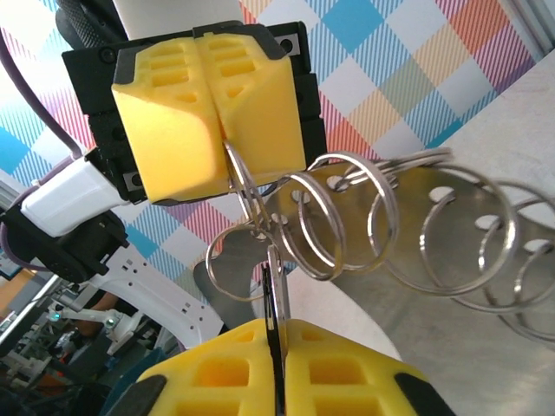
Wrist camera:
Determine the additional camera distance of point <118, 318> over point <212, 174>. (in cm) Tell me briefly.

Looks like 127.5 centimetres.

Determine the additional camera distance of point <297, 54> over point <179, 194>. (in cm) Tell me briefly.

Looks like 7.2 centimetres.

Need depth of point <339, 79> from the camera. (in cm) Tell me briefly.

68.8 centimetres from the camera.

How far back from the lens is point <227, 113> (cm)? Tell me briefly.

That's 7.6 centimetres.

